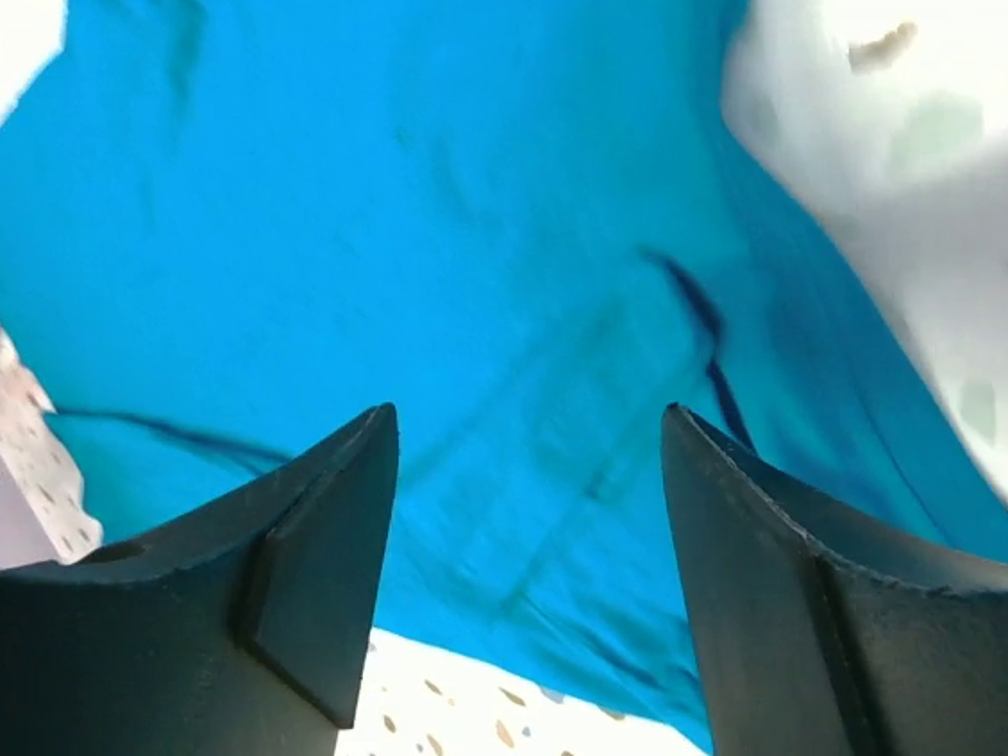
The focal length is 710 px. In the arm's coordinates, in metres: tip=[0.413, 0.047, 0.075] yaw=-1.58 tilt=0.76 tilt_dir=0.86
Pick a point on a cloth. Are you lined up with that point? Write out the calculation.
Cloth: at (413, 167)
Going straight down, the gripper lands at: (666, 324)
Gap right in the image ≈ -0.092 m
Gap up in the image ≈ 0.034 m
Image right, in the arm's axes = (cos(yaw), sin(yaw)) = (cos(-1.58), sin(-1.58)) = (-0.009, -1.000)
Image up, in the arm's axes = (-sin(yaw), cos(yaw)) = (1.000, -0.009)
Move = gap right · image right + gap up · image up = -0.092 · (-0.009, -1.000) + 0.034 · (1.000, -0.009) = (0.035, 0.092) m
Goal = tip + move = (0.413, 0.047) + (0.035, 0.092) = (0.448, 0.139) m
Distance to move = √(0.035² + 0.092²) = 0.098 m
Lined up (within 0.02 m)? 0.098 ≥ 0.02, so no
